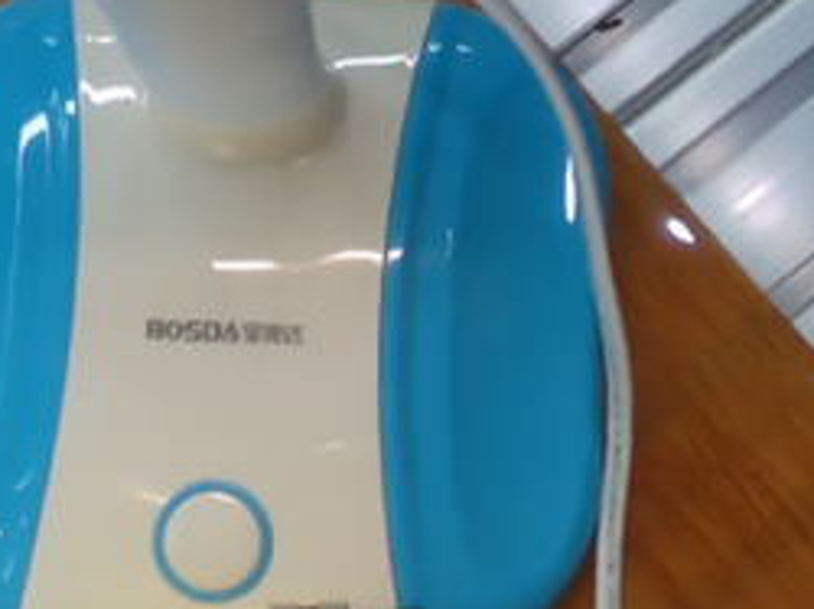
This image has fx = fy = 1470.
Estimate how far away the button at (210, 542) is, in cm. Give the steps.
Physical size ≈ 2.6 cm
Edges: (154, 542), (271, 542)
Size in the image = 271 - 154 = 117 px
Depth = focal length × physical size / size in the image = 1470 × 2.6 / 117 = 32.7 cm
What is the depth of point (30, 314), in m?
0.332
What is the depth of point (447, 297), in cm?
33.2
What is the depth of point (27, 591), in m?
0.325
